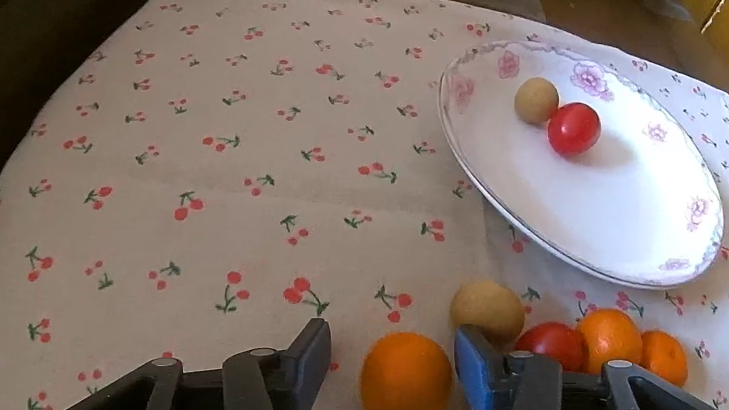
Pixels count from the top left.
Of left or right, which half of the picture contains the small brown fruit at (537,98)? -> right
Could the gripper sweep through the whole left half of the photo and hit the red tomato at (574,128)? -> no
